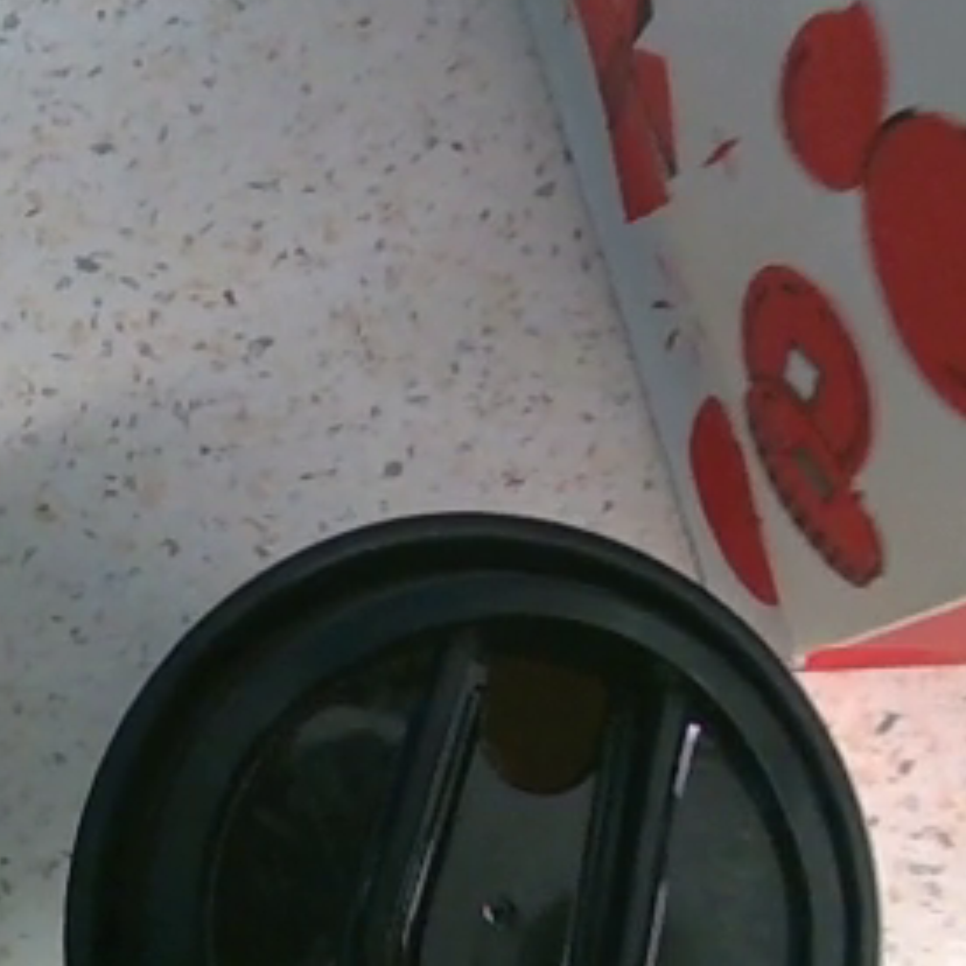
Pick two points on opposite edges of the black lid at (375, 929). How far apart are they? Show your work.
Actual size ~ 8.0 cm
Edges: (68, 929), (876, 929)
Size in pixels = 876 - 68 = 808 px
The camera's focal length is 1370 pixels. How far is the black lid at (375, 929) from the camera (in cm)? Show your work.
Distance from the camera = focal length * actual size / size in pixels = 1370 * 8.0 / 808 = 13.6 cm
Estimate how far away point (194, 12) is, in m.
0.293
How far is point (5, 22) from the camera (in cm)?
28.7
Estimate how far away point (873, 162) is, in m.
0.174
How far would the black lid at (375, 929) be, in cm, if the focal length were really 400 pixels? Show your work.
Distance from the camera = focal length * actual size / size in pixels = 400 * 8.0 / 808 = 4.0 cm
